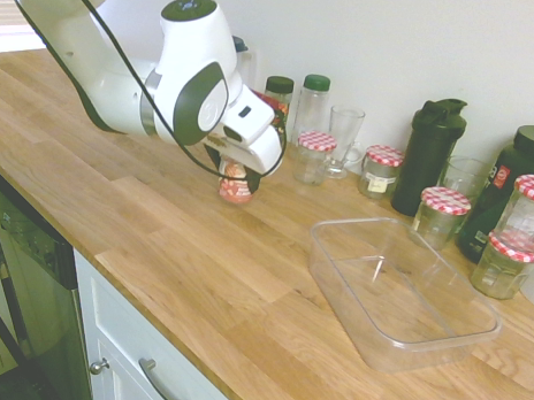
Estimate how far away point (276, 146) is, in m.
0.68
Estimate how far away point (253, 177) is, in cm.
77.1
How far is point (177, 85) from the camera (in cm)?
52.5
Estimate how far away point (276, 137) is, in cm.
66.8
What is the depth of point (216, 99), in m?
0.56
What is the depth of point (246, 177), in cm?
77.6
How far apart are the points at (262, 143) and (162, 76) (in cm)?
18.5
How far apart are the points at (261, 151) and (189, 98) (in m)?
0.17
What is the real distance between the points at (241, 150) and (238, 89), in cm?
9.6
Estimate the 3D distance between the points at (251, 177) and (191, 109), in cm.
25.1
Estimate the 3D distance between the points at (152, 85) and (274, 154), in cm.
22.2
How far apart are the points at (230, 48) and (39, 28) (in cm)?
23.0
